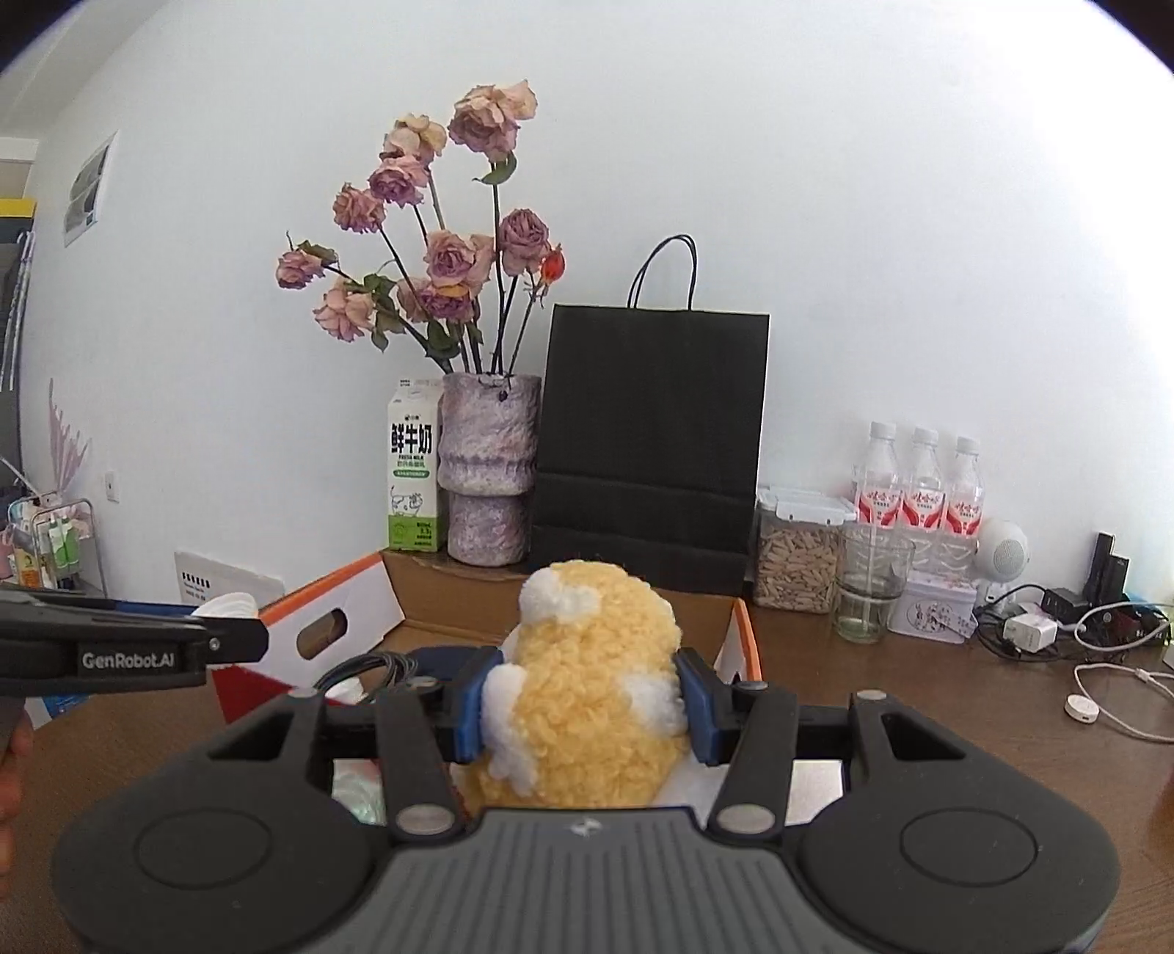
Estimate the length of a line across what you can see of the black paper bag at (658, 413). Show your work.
Physical span: about 24.7 cm
Endpoints: (543, 403), (760, 422)
Span in pixels = sqrt((760 - 543)^2 + (422 - 403)^2) = 218 px
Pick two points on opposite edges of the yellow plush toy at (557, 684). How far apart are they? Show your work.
Physical span: about 4.1 cm
Endpoints: (484, 686), (678, 682)
Span in pixels = sqrt((678 - 484)^2 + (686 - 682)^2) = 194 px
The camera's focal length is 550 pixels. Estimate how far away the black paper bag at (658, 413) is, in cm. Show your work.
Distance = focal length * physical span / span in pixels = 550 * 24.7 / 218 = 62.3 cm
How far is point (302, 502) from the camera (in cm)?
89.6
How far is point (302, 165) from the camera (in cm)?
74.7
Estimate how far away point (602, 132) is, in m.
0.62
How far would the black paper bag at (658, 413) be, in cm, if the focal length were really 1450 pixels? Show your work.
Distance = focal length * physical span / span in pixels = 1450 * 24.7 / 218 = 164.3 cm
